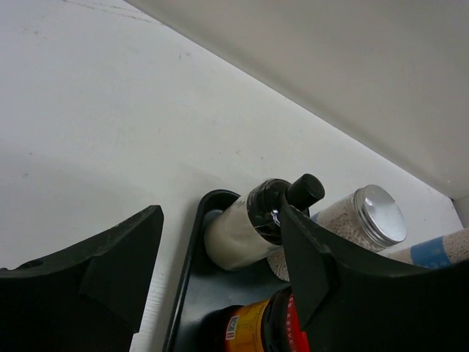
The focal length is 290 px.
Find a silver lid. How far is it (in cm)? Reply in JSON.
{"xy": [379, 216], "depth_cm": 25.2}
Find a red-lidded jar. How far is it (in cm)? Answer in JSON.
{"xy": [266, 325], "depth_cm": 19.6}
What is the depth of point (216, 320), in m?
0.274
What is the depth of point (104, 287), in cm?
8.5
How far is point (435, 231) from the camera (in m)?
0.633
